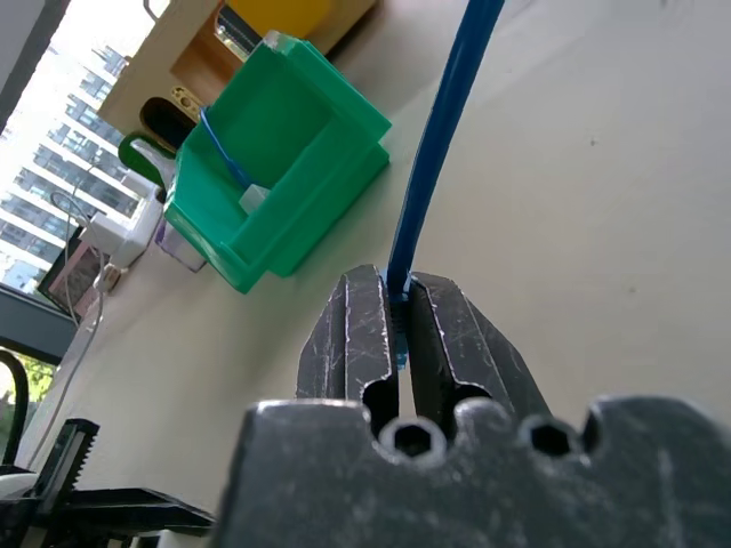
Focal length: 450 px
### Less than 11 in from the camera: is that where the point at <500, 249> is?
Yep.

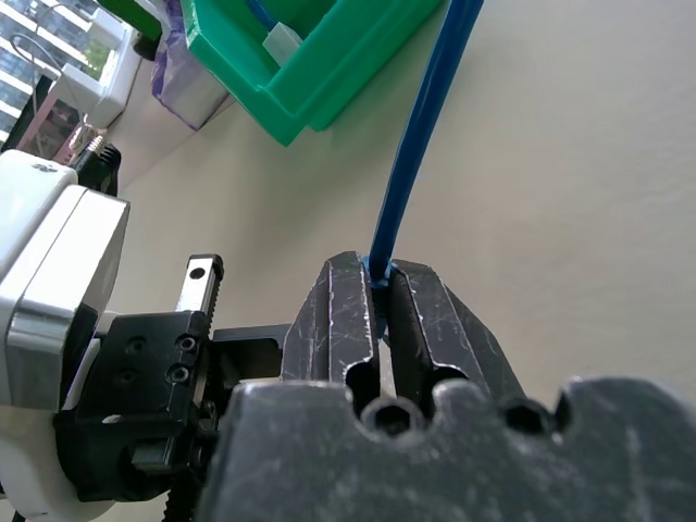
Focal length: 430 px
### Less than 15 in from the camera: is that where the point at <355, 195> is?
Yep.

